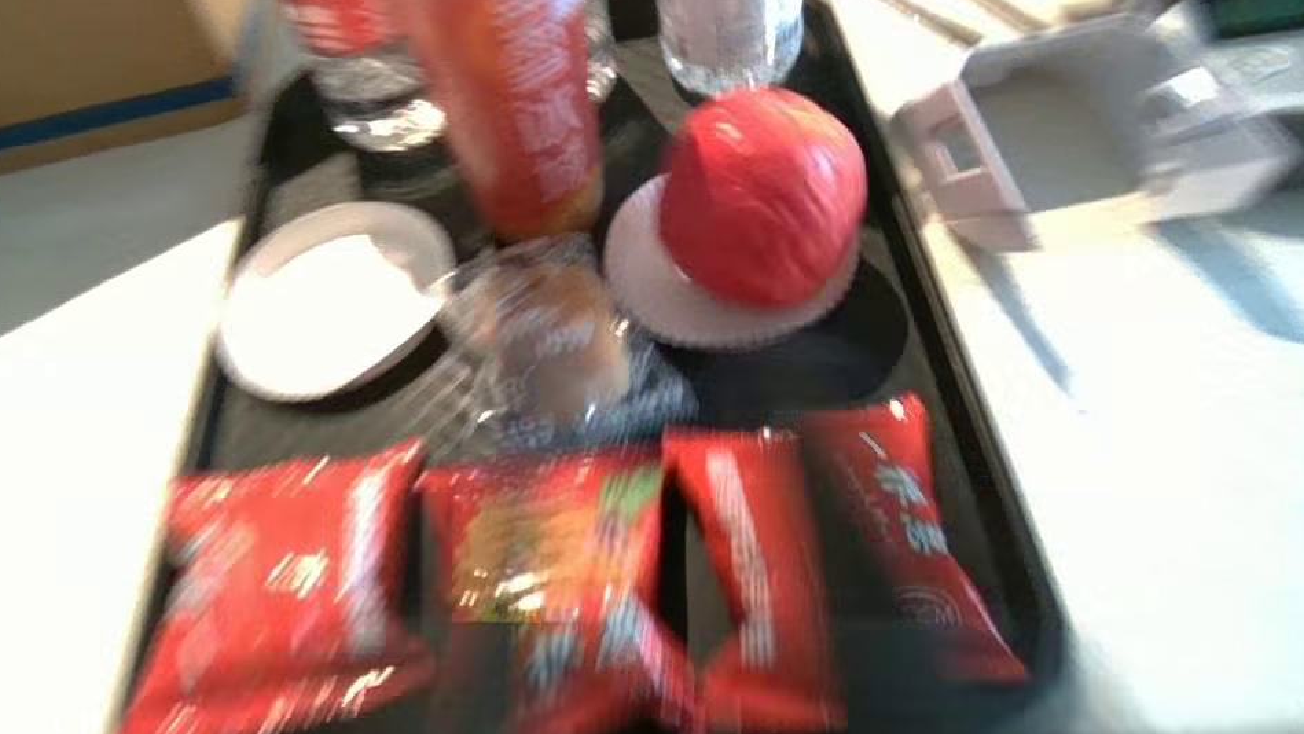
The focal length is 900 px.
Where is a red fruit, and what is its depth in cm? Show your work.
Location: (764, 193)
Opposite edges: (736, 302), (788, 93)
Apparent size = √((788 - 736)² + (302 - 93)²) = 215 px
Actual size ≈ 7.4 cm
Distance from the camera = focal length × actual size / apparent size = 900 × 7.4 / 215 = 31.0 cm
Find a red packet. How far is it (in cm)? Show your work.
Location: (874, 443)
Opposite edges: (860, 410), (965, 679)
Apparent size = √((965 - 860)² + (679 - 410)²) = 289 px
Actual size ≈ 9.3 cm
Distance from the camera = focal length × actual size / apparent size = 900 × 9.3 / 289 = 29.0 cm
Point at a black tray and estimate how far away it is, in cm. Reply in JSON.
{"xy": [880, 351], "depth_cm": 34.5}
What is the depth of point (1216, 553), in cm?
27.9
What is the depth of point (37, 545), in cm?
38.4
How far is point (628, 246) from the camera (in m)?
0.369
